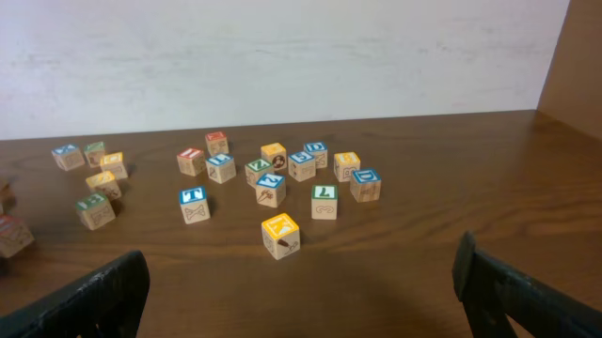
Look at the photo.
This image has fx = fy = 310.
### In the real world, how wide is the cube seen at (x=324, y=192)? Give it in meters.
0.030 meters

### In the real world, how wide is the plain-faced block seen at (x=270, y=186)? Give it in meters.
0.037 meters

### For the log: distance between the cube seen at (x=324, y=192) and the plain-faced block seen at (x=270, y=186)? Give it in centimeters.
6.8 centimeters

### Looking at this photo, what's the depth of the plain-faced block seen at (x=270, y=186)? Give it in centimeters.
37.7 centimeters

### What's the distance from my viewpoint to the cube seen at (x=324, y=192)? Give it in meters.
0.359 meters

